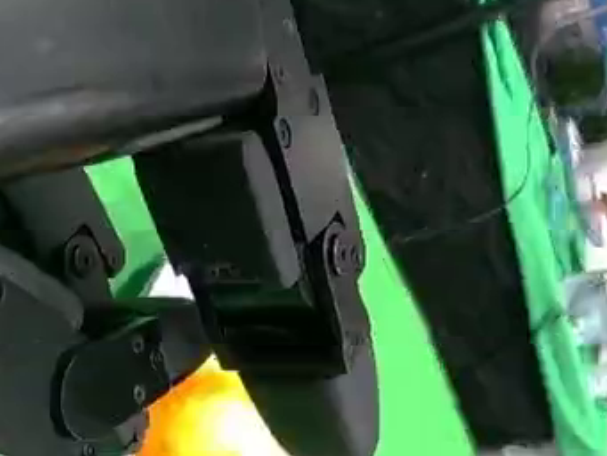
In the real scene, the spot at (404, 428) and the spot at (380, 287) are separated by 106 mm, point to point.
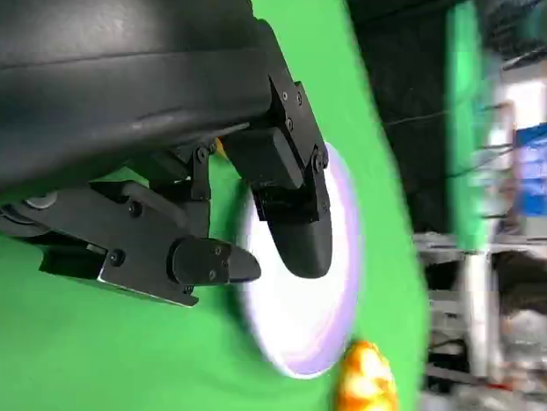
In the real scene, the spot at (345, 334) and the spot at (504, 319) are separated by 2800 mm, point to point.
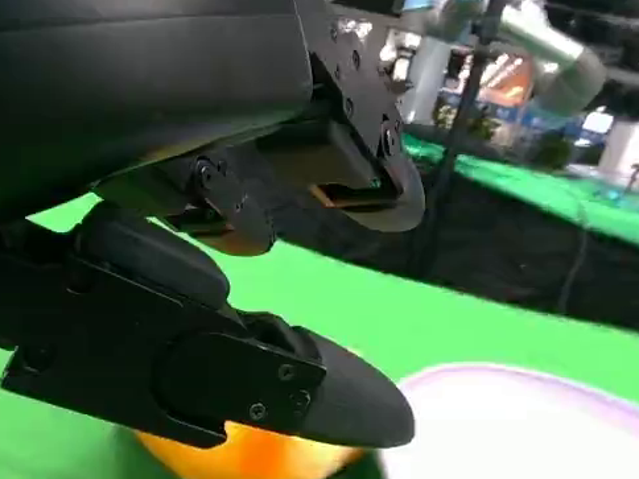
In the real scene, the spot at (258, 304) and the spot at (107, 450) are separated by 174 mm, point to point.
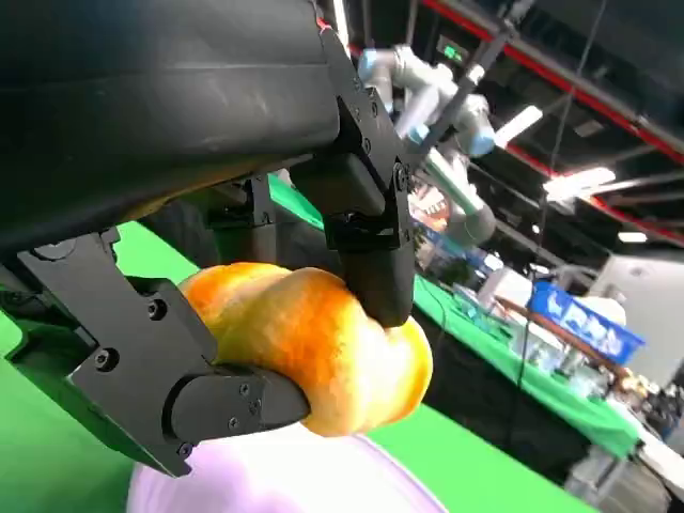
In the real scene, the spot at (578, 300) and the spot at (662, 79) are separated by 3283 mm, point to point.
